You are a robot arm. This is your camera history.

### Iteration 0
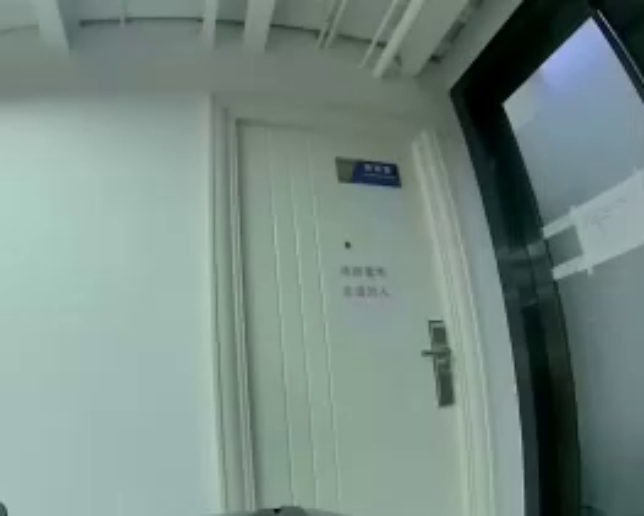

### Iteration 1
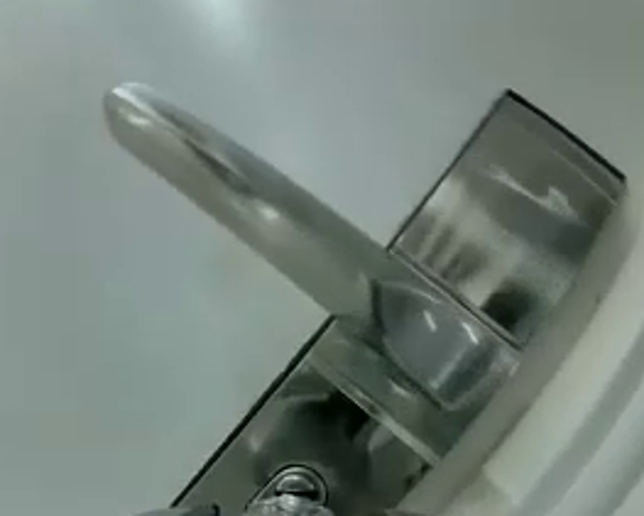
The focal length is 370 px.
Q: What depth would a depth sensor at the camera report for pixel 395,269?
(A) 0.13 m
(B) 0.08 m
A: (B)
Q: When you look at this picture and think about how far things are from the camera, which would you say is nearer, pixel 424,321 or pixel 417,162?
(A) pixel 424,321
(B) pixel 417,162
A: (A)
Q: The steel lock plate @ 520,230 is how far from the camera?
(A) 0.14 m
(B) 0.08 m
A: (A)
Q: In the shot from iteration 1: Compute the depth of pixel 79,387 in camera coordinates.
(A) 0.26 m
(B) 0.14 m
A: (B)
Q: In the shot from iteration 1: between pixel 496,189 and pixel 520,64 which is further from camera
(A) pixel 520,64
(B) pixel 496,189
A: (A)
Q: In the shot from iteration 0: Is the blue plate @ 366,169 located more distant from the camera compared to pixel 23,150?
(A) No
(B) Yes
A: (B)
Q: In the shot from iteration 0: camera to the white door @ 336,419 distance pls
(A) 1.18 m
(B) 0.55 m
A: (A)
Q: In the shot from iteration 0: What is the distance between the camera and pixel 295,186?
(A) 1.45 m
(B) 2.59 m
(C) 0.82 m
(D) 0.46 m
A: (A)
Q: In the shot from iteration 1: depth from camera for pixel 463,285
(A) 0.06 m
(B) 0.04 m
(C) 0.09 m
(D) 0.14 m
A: (D)
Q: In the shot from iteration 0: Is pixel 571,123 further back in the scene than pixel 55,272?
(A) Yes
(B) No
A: (A)
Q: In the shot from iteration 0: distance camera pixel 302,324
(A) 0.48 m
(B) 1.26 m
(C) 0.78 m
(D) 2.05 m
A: (B)
